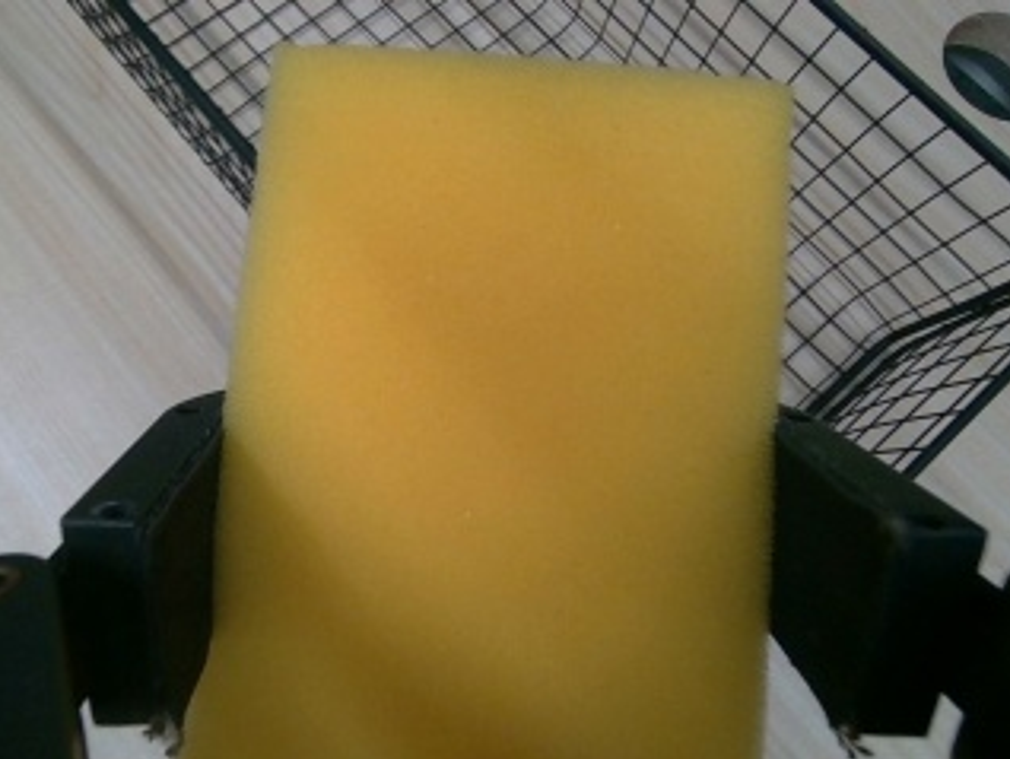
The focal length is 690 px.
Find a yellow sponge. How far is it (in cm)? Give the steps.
Pixel: (503, 389)
Edge pixels: (230, 402), (770, 429)
Size in the image = √((770 - 230)² + (429 - 402)²) = 541 px
Actual size ≈ 6.5 cm
Distance from the camera = focal length × actual size / size in the image = 690 × 6.5 / 541 = 8.3 cm
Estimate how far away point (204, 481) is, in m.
0.080
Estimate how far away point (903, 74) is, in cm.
17.8
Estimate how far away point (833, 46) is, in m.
0.262
